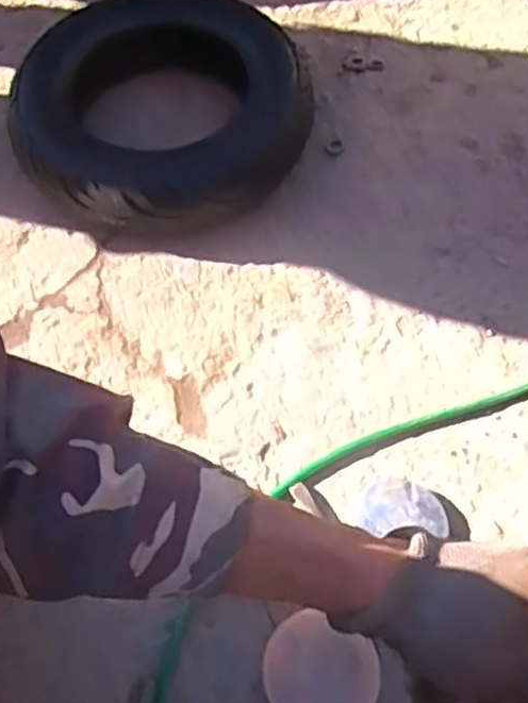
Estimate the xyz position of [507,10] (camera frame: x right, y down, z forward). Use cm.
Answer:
(31.0, -43.7, 93.4)

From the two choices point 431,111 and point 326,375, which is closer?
point 326,375

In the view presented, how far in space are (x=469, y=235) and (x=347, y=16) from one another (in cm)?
36.2

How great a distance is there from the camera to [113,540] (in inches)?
14.17

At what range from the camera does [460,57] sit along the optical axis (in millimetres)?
906

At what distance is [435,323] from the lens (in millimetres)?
740

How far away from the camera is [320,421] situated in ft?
2.280

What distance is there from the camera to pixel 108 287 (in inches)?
29.73

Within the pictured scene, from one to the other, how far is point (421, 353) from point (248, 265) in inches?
7.76

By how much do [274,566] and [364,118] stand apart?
0.627 meters

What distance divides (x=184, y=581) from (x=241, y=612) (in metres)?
0.241

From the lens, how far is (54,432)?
14.23 inches

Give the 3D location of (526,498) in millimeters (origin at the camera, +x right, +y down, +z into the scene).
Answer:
(229, 128, 661)

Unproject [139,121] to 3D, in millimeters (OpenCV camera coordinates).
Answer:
(-150, -279, 875)

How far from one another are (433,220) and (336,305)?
14.8 cm

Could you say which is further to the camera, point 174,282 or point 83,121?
point 83,121

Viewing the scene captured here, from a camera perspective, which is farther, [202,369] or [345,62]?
[345,62]

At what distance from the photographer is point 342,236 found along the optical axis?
784 millimetres

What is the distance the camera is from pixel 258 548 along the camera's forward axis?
1.207ft

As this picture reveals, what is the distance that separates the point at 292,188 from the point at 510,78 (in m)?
0.317

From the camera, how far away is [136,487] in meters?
0.364
